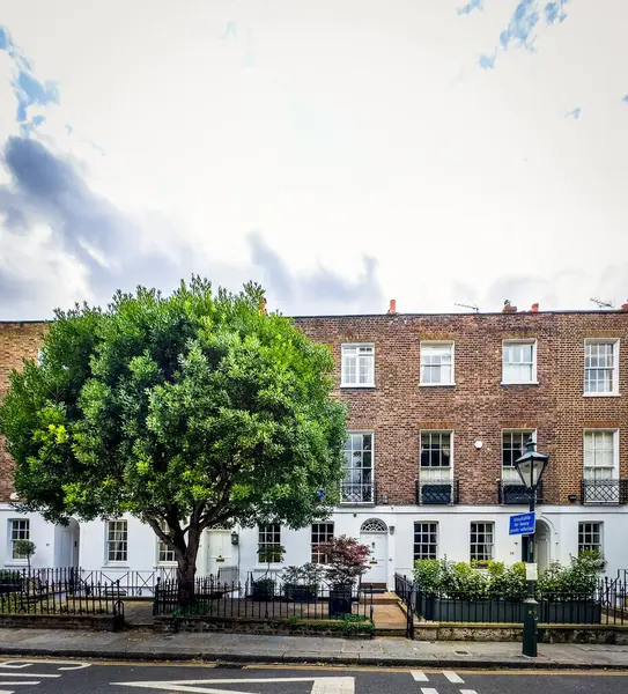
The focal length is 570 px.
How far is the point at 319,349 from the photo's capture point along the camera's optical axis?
16.6 meters

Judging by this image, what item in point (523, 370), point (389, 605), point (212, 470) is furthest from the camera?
point (523, 370)

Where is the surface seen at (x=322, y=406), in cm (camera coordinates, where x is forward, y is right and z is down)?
(1630, 23, 170)

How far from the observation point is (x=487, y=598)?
47.5 feet

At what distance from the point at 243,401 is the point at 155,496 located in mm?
2959

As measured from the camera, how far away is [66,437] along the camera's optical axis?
13.3 metres

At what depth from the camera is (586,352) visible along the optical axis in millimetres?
21906

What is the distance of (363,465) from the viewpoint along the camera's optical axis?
21.9 metres

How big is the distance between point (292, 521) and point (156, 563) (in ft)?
27.5

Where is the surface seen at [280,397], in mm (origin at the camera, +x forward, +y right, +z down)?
(13133, -772, 1158)

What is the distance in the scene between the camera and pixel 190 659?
1254 centimetres

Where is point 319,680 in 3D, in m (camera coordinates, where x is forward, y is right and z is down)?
(11.07, 0.11, 6.47)

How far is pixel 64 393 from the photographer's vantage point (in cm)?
1443

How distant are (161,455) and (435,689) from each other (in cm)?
752

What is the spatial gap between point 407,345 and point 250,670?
13328 mm

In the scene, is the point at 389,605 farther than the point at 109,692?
Yes

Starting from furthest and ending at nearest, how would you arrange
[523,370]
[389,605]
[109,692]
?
[523,370] → [389,605] → [109,692]

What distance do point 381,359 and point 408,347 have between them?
1.17 metres

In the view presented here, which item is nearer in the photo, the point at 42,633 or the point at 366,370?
the point at 42,633

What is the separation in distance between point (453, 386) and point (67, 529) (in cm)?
1628

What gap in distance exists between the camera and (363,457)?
2197 cm

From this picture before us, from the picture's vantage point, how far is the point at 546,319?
21.9 meters
